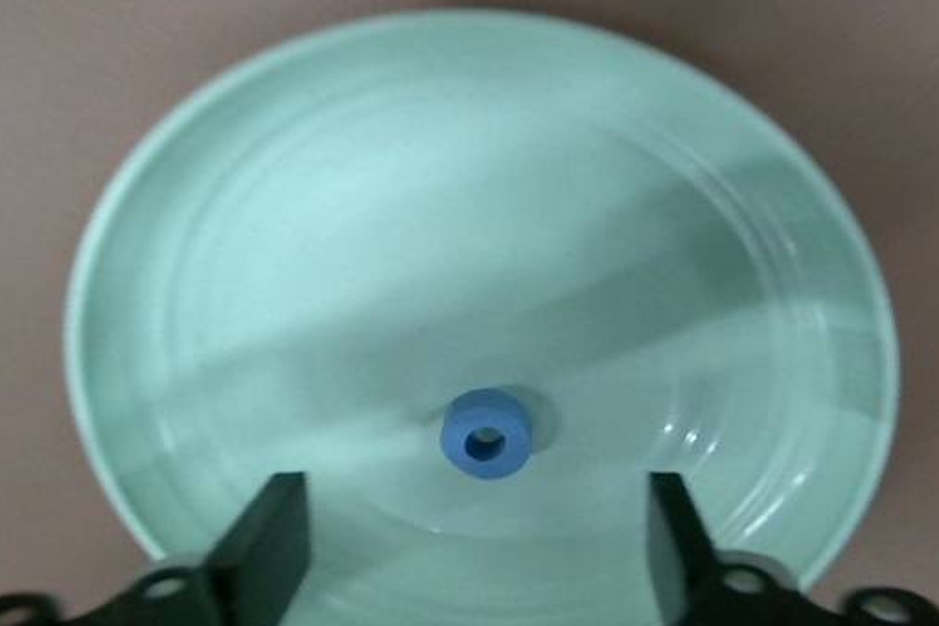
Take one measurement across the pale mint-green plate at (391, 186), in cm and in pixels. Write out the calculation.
Actual size ≈ 18.8 cm
Edges: (65, 336), (893, 336)
Size in pixels = 893 - 65 = 828 px
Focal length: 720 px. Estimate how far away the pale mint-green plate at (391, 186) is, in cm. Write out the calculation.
Distance = focal length * actual size / size in pixels = 720 * 18.8 / 828 = 16.3 cm
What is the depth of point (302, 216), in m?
0.176
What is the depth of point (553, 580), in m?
0.213
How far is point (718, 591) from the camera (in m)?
0.108
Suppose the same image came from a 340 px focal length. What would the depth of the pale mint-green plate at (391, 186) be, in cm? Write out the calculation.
Distance = focal length * actual size / size in pixels = 340 * 18.8 / 828 = 7.7 cm
